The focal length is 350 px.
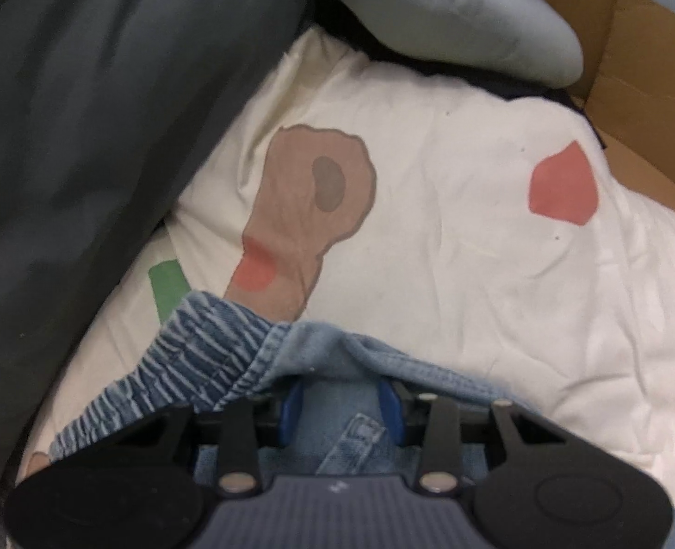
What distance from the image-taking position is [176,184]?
211mm

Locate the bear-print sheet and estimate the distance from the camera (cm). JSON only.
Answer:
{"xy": [434, 233], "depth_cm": 17.6}

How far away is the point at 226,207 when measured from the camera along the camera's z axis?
208 millimetres

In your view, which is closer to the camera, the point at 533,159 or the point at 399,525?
the point at 399,525

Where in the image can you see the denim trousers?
[231, 349]

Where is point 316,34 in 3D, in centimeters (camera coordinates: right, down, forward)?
(-1.7, -18.6, 21.3)

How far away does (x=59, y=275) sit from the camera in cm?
16.4

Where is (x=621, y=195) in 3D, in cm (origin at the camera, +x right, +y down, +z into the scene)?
(20.5, -6.1, 17.5)

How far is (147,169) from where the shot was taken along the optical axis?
0.611ft

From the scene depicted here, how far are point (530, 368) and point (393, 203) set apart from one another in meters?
0.115

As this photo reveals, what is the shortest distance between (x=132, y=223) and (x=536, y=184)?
10.25 inches

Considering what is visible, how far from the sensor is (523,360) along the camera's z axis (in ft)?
0.486

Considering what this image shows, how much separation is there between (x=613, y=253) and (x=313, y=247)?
0.192 meters

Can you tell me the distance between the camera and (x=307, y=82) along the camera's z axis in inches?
8.38

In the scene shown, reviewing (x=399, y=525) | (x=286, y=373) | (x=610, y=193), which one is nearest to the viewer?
(x=399, y=525)

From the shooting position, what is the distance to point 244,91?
0.202 metres

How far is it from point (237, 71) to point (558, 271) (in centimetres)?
23.6

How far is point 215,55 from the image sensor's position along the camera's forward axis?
0.576 feet

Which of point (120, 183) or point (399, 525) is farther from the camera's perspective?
point (120, 183)
